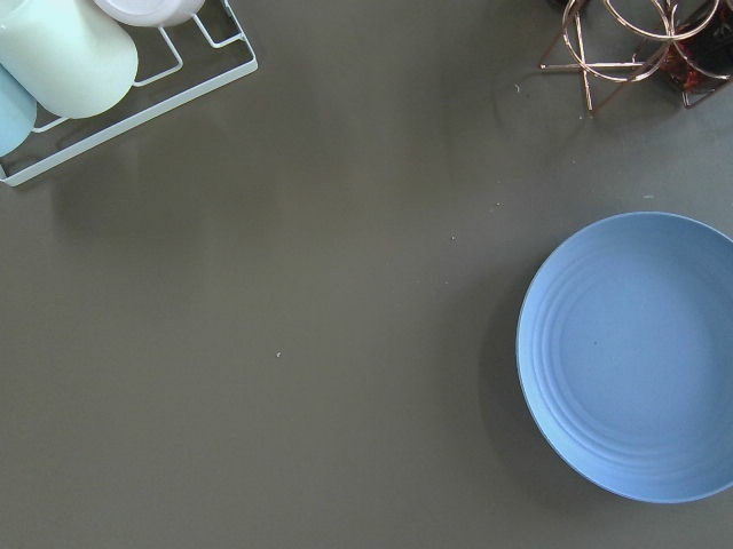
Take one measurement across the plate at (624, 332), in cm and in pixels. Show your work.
Real span ≈ 21.8 cm
Edges: (624, 214), (624, 495)
Span in pixels = 495 − 214 = 281 px
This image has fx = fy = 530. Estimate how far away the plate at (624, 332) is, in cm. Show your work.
Distance = focal length × real span ÷ span in pixels = 530 × 21.8 ÷ 281 = 41.1 cm
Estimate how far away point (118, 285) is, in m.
0.422
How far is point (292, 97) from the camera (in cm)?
45.2
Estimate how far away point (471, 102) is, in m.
0.460
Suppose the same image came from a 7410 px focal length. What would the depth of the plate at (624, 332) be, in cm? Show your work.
Distance = focal length × real span ÷ span in pixels = 7410 × 21.8 ÷ 281 = 574.9 cm
